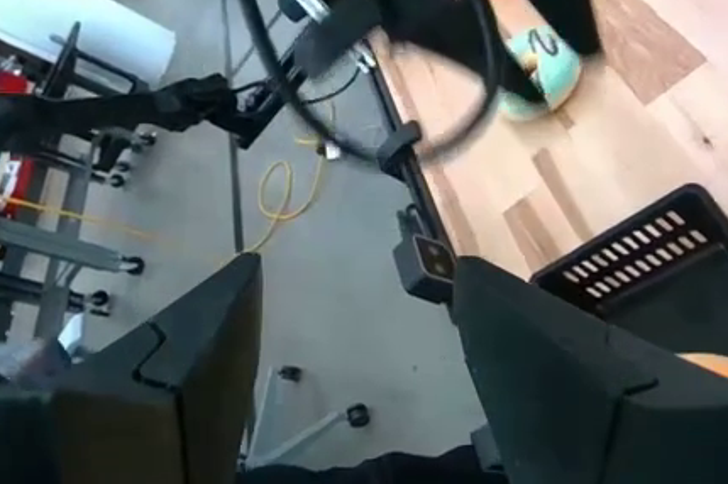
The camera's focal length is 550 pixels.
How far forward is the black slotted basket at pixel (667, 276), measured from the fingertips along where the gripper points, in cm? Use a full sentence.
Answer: The approach-axis offset between the TCP and the black slotted basket at pixel (667, 276) is 20.0 cm.
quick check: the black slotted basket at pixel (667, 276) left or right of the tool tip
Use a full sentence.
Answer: With the gripper as reference, the black slotted basket at pixel (667, 276) sits to the right.
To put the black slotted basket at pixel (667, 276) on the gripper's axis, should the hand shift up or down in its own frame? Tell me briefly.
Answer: It's down in the gripper's frame.
